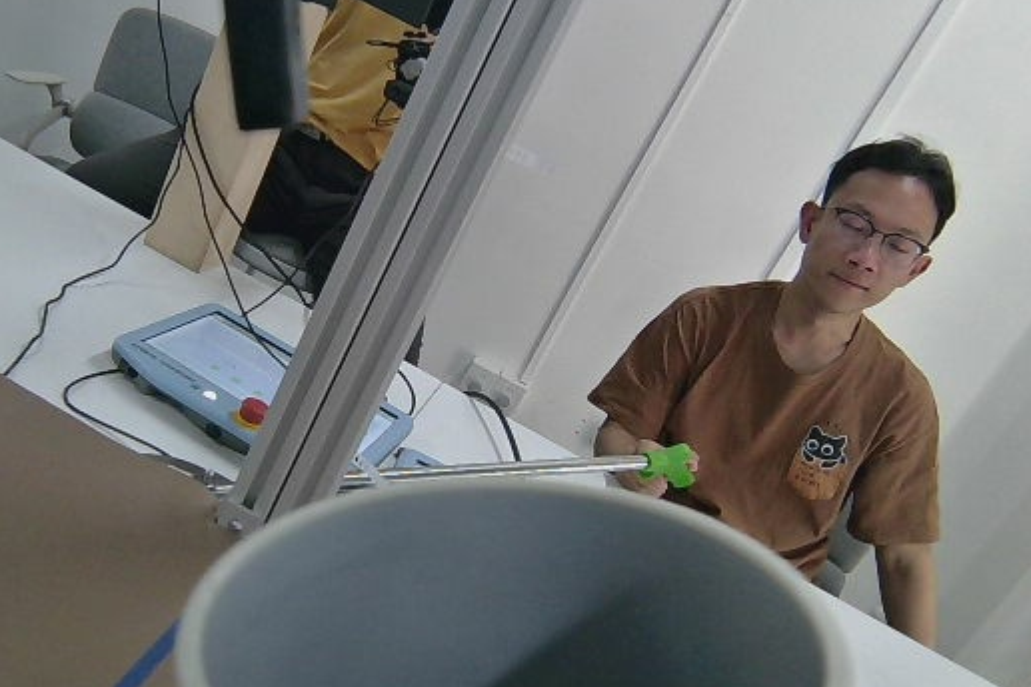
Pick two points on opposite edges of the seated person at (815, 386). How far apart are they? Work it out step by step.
Actual size ≈ 51.8 cm
Edges: (605, 377), (932, 392)
Size in the image = sqrt((932 - 605)^2 + (392 - 377)^2) = 327 px
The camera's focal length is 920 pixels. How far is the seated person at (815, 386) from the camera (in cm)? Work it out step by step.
Distance from the camera = focal length * actual size / size in the image = 920 * 51.8 / 327 = 145.7 cm
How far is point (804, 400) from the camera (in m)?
1.498
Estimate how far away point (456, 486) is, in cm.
15.4
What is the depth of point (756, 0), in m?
2.210
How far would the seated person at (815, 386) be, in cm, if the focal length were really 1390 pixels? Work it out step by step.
Distance from the camera = focal length * actual size / size in the image = 1390 * 51.8 / 327 = 220.2 cm
